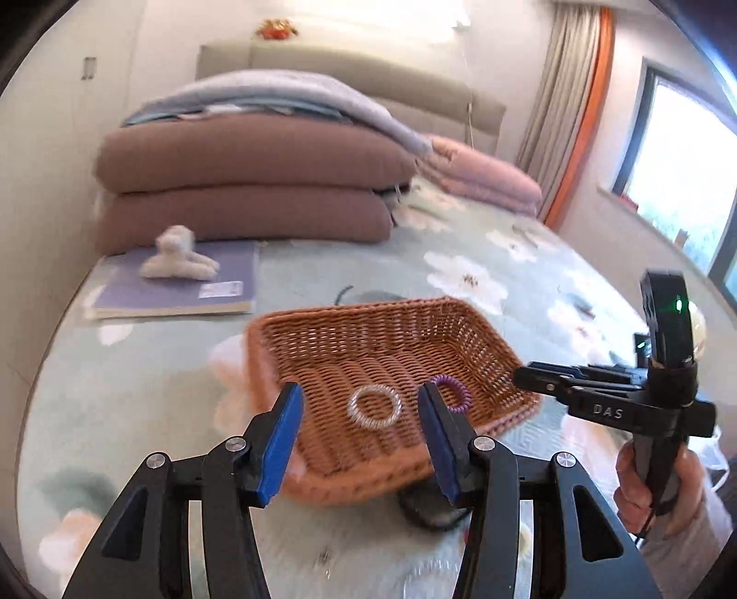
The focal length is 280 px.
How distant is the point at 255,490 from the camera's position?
0.06 m

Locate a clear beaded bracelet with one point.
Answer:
(374, 407)

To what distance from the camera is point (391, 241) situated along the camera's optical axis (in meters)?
0.62

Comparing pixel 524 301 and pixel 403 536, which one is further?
pixel 524 301

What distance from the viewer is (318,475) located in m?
0.22

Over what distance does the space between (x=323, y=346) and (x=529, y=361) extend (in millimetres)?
334

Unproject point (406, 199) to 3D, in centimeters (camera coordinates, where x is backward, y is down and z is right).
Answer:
(-90.3, -39.3, 14.8)

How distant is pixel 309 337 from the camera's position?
30.1cm

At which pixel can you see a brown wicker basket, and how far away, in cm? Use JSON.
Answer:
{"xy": [484, 332], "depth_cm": 34.2}

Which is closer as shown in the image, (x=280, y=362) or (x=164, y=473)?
(x=164, y=473)

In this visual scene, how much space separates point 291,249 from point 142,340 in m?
0.31

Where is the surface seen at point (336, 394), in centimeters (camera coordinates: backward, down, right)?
(-28.2, 8.1, -2.7)

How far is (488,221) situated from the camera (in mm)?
957

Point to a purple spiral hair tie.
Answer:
(458,390)

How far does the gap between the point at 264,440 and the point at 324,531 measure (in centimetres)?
18.2

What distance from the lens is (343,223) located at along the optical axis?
0.53m

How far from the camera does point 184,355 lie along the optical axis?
0.939ft

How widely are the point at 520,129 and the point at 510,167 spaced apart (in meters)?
0.94

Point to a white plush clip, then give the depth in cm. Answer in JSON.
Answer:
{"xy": [178, 261], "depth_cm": 34.2}

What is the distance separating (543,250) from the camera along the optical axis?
35.34 inches

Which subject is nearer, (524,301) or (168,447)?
(168,447)

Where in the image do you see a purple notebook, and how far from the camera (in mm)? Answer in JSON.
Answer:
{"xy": [184, 288], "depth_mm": 350}
